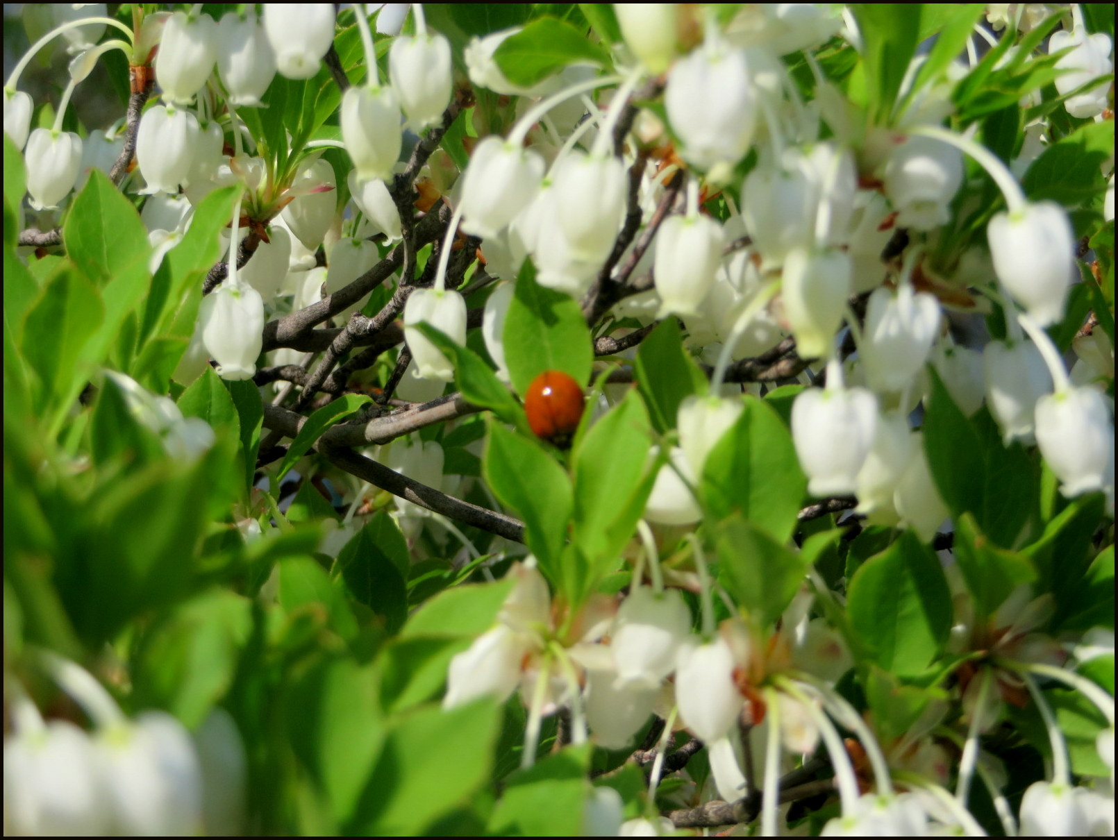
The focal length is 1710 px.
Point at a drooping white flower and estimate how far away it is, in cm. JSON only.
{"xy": [712, 106], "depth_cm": 10.6}
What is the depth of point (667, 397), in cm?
12.2
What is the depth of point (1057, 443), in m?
0.113
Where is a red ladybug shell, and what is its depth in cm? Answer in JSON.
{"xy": [555, 407], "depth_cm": 11.8}
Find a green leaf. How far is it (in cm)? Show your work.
Location: (980, 468)
Edges: (928, 370), (1020, 533)
Size in the image = √((1020 - 928)² + (533 - 370)²) = 187 px
Physical size ≈ 1.3 cm
Depth = focal length × physical size / size in the image = 1710 × 1.3 / 187 = 11.9 cm
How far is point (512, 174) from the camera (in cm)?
12.1
